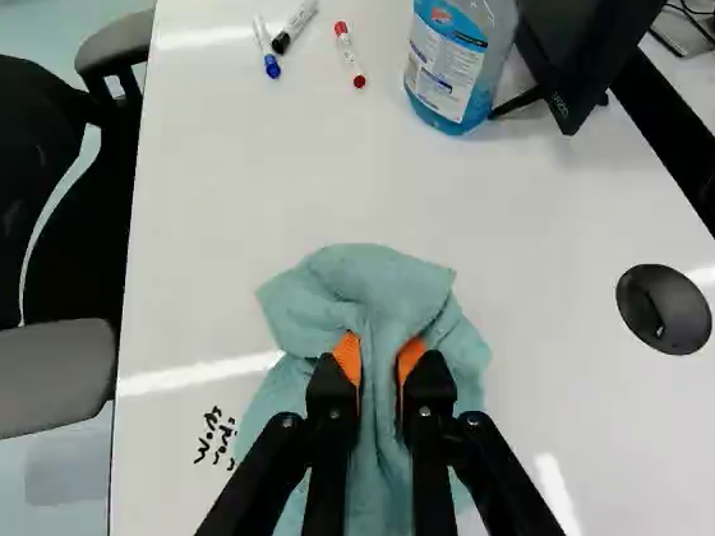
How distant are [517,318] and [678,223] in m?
0.218

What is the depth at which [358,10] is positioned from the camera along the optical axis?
483 mm

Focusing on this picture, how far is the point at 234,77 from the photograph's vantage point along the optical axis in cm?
43.1

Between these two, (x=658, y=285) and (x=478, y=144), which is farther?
(x=478, y=144)

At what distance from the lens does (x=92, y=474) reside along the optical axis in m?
0.920

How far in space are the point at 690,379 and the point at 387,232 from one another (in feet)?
0.993

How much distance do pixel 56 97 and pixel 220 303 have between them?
56.9 cm

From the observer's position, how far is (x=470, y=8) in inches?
10.58

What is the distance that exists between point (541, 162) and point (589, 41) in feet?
0.371

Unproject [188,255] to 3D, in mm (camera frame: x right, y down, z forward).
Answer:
(-169, -11, 319)

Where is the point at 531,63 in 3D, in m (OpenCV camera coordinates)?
(0.198, -0.232, 0.348)

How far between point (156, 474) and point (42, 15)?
3.210 m

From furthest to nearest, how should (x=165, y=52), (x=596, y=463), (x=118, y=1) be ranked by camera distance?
(x=118, y=1) > (x=165, y=52) > (x=596, y=463)

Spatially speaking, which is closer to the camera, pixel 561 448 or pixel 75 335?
pixel 561 448

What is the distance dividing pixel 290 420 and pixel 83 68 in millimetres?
753

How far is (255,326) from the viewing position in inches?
11.09

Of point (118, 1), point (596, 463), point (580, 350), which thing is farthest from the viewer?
point (118, 1)

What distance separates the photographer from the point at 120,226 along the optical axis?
612 millimetres

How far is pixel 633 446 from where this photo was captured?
0.219 m

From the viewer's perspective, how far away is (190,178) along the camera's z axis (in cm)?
36.2

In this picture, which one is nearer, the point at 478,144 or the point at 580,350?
the point at 580,350

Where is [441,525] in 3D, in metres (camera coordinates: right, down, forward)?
(0.024, 0.074, 0.081)

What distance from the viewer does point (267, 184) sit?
1.155 feet
